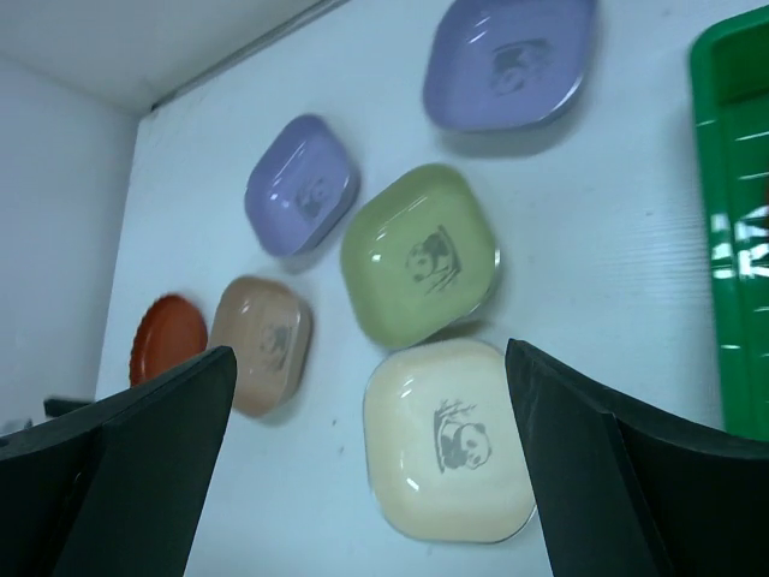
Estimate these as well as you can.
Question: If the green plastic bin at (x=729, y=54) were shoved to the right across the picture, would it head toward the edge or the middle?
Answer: the edge

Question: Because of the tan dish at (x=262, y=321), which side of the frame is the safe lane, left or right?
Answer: right

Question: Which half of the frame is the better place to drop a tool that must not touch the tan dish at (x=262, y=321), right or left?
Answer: right

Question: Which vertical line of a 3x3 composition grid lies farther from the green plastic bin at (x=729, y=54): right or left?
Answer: left

